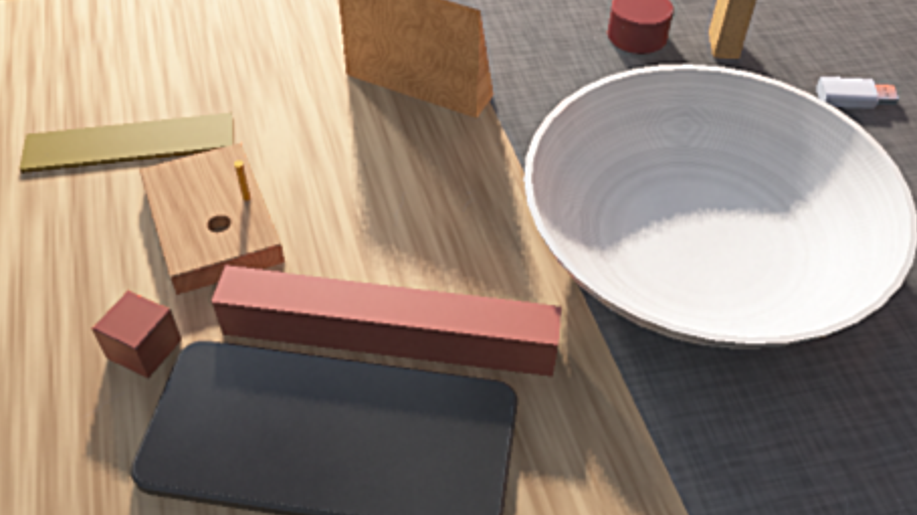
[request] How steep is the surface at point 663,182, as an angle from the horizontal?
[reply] 2 deg
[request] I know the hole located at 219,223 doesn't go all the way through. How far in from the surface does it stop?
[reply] 8 millimetres
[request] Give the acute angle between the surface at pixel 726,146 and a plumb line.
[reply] 56 deg
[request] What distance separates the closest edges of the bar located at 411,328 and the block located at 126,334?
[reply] 17 millimetres
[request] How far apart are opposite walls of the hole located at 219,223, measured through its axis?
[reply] 11 millimetres
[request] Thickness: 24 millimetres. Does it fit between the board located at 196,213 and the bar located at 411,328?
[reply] No
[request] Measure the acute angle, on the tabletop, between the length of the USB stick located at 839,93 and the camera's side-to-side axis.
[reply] 4 deg
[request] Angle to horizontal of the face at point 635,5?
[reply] 0 deg
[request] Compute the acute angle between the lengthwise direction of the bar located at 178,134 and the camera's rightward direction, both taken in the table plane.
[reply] 10 deg
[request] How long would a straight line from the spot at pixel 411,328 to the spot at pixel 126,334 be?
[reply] 115 millimetres
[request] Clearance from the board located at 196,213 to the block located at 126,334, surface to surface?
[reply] 19 millimetres
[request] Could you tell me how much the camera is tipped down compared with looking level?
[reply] 50 deg
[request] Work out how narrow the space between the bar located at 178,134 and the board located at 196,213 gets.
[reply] 10 millimetres
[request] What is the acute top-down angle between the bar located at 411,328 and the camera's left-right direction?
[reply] 8 deg
